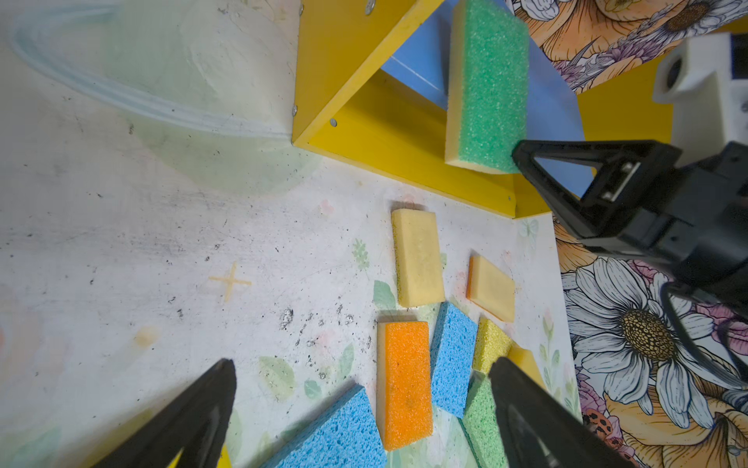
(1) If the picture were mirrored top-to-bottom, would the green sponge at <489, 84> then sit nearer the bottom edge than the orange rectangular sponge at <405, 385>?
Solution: yes
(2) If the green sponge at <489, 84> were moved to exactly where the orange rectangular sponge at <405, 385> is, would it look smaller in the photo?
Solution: yes
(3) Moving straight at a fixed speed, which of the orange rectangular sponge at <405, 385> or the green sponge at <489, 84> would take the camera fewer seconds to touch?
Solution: the green sponge
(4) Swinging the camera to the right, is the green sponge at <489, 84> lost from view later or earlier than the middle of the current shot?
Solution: later
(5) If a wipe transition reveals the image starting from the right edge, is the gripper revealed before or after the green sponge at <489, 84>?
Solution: after
